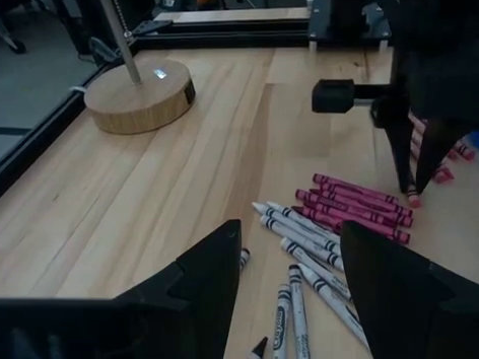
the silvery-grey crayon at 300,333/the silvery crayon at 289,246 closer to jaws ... the silvery-grey crayon
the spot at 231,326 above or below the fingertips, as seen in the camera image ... below
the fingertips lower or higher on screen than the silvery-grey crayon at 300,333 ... higher
